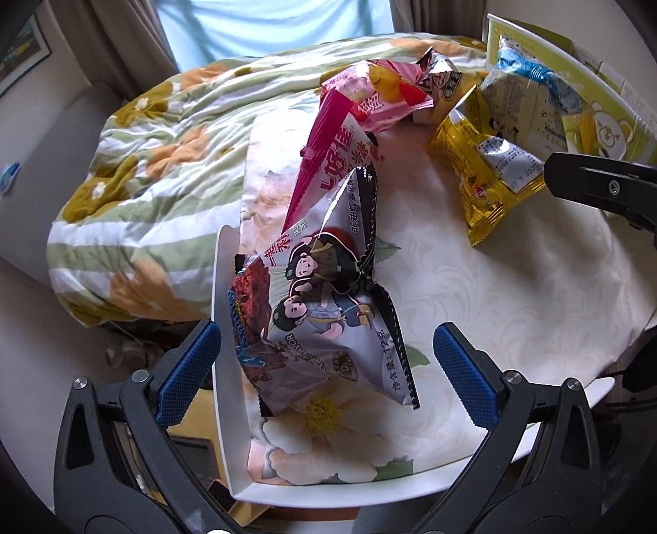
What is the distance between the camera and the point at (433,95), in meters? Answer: 0.194
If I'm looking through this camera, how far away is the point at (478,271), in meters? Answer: 0.162
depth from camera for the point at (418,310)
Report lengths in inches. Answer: 6.3
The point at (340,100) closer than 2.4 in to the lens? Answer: No
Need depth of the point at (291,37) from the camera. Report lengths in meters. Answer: 0.933
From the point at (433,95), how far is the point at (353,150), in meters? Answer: 0.120
